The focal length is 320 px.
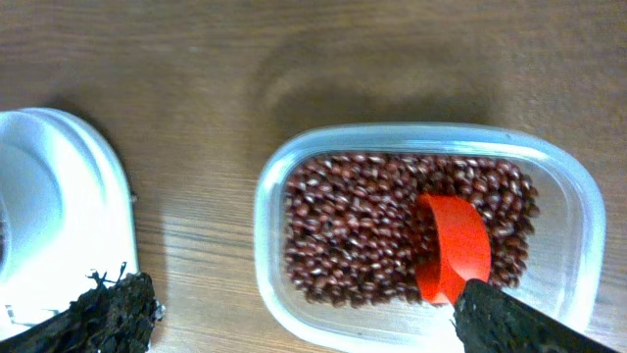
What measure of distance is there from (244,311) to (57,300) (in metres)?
0.176

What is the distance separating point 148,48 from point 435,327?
291mm

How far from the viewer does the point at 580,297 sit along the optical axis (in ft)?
0.472

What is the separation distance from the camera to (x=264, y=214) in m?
0.170

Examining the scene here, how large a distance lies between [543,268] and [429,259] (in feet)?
0.187

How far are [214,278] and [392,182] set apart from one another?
0.179 meters

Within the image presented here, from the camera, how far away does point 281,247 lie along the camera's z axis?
0.606 feet

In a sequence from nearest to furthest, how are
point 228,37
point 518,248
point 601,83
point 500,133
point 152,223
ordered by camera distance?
1. point 500,133
2. point 518,248
3. point 601,83
4. point 228,37
5. point 152,223

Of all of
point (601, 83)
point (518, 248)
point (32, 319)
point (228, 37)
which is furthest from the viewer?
point (32, 319)

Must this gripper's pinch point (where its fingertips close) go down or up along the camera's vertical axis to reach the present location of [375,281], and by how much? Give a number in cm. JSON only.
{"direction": "down", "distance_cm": 2.8}

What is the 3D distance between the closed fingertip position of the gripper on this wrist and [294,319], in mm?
93

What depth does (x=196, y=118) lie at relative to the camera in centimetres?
25.5

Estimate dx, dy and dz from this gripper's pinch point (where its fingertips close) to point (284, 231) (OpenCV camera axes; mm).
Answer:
(-15, -2, 92)

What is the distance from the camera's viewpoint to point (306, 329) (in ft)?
0.573

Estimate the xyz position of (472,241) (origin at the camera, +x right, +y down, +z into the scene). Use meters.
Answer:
(0.075, 0.031, 0.146)

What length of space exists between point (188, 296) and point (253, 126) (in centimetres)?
16.1

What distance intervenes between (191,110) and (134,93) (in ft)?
0.183

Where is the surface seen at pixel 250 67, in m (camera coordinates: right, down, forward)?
(-0.046, -0.082, 0.240)

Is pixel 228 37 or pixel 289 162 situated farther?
pixel 228 37

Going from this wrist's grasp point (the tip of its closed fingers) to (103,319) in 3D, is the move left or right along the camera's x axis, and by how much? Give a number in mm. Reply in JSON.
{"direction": "left", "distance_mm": 47}

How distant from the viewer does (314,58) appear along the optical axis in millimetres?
228

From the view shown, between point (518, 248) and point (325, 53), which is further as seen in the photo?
point (325, 53)

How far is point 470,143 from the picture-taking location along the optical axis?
0.145 meters

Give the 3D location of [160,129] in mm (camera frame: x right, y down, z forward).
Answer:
(-126, -38, 264)

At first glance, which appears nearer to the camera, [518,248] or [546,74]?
[518,248]

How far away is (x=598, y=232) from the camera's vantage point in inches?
5.40

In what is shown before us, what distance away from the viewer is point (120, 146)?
276 mm
